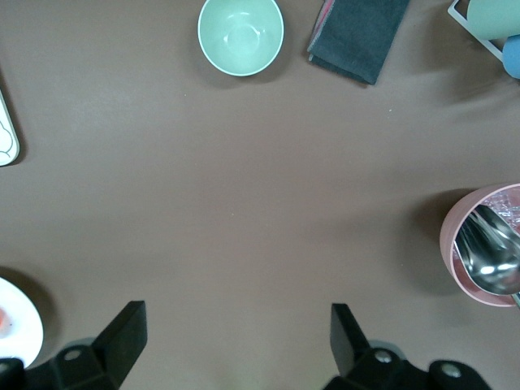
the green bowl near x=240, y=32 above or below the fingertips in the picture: above
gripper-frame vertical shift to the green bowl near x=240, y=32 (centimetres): up by 27.2
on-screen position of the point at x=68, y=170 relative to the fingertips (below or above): above
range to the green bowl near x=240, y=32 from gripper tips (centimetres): 44.0
